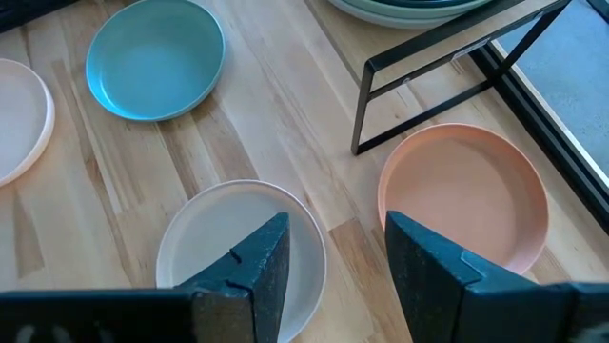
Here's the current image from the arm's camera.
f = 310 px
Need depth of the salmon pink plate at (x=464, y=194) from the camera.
Maybe 362mm.
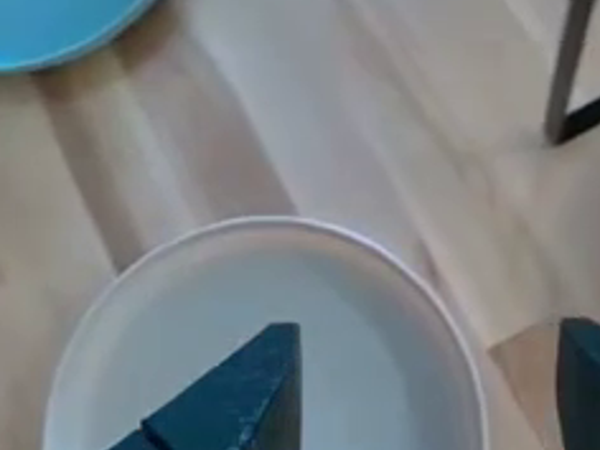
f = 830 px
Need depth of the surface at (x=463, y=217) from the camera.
Maybe 368mm.
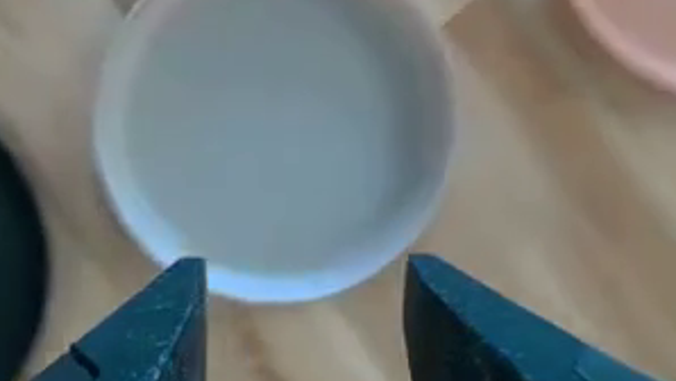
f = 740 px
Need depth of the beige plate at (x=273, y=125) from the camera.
Maybe 394mm.
